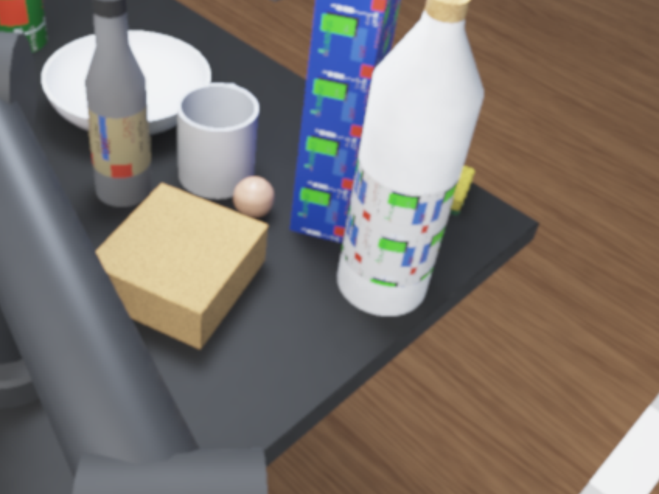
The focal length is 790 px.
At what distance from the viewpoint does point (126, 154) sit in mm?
779

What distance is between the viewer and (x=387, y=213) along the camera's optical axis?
2.214 ft

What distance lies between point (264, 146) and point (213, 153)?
0.128 meters

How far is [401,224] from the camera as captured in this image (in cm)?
68.0

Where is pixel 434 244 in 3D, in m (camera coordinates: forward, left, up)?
(0.716, -0.093, 0.002)

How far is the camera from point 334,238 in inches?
32.44

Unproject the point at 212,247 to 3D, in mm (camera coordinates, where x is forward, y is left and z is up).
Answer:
(730, 109, -1)

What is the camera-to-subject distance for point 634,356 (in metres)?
1.882

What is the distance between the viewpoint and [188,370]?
2.269ft

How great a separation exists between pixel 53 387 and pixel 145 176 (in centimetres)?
46.4

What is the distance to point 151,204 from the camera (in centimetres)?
76.2

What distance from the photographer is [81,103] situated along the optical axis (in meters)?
0.933

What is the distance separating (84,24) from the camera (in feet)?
3.527

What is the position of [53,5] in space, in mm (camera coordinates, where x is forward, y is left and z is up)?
(1102, 396, 347)
